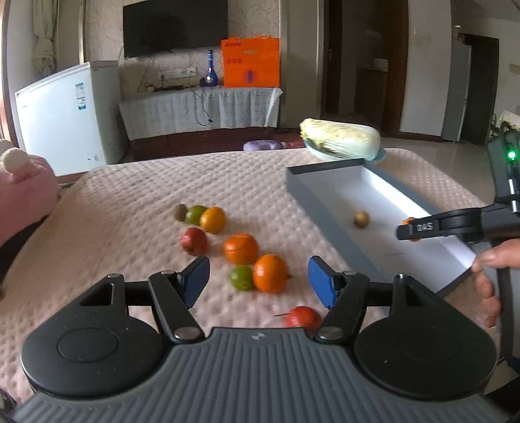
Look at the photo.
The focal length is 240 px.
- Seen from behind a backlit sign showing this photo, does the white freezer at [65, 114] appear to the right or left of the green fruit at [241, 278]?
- right
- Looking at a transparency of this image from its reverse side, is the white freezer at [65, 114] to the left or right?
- right
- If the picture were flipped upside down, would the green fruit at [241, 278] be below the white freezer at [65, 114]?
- no
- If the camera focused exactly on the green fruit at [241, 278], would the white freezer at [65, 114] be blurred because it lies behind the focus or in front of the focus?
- behind the focus
